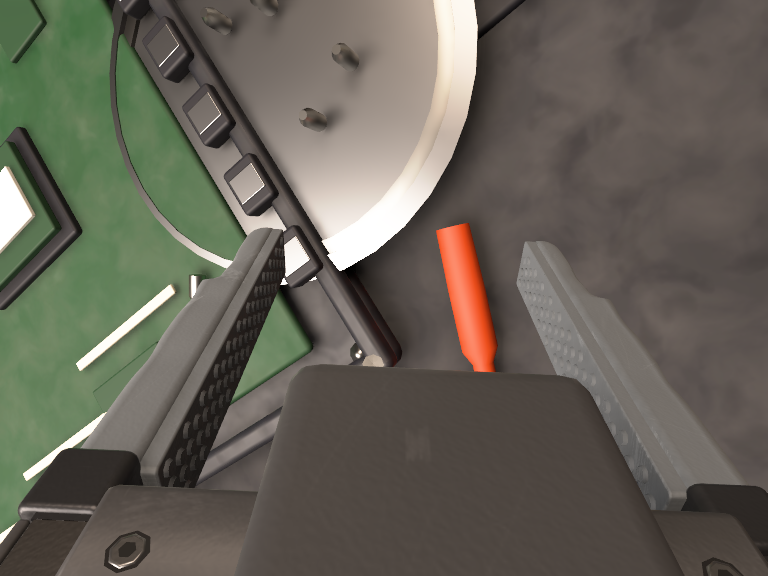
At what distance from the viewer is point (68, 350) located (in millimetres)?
430

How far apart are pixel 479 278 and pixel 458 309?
2.4 cm

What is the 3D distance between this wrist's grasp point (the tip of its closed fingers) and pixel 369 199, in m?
0.17

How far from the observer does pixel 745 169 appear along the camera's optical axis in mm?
272

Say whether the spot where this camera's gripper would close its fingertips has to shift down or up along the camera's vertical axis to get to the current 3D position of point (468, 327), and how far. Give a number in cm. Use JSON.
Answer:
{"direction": "down", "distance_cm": 3.6}

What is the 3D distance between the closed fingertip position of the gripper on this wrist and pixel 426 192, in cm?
15.0

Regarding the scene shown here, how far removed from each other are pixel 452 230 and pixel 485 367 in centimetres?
9.2

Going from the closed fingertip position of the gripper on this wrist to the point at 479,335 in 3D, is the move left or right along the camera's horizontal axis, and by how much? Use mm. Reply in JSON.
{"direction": "right", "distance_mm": 55}

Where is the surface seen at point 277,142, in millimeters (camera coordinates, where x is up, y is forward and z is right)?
(103, 345, -76)

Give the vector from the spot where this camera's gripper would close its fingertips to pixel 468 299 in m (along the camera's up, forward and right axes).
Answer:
(-0.018, 0.143, 0.048)

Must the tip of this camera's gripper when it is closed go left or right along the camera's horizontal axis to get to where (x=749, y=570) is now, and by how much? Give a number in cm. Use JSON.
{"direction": "right", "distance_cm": 3.5}

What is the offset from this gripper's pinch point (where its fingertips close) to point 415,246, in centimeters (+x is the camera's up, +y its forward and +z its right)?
(1.8, 17.3, 1.6)

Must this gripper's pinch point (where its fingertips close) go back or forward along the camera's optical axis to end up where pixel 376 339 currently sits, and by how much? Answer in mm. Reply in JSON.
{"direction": "forward", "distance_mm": 158}

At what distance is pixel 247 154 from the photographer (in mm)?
334

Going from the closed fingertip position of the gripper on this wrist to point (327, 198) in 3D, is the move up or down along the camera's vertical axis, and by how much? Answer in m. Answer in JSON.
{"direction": "up", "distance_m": 0.051}

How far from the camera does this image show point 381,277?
352mm

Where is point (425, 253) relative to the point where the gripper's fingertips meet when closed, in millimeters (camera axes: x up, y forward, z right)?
(13, 171, 23)

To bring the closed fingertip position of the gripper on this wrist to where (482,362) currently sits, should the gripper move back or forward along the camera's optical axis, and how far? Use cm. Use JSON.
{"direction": "forward", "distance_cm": 14.9}

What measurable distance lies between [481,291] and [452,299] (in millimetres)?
19

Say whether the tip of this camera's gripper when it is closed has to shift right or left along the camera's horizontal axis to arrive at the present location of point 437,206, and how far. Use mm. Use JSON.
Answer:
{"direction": "right", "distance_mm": 30}
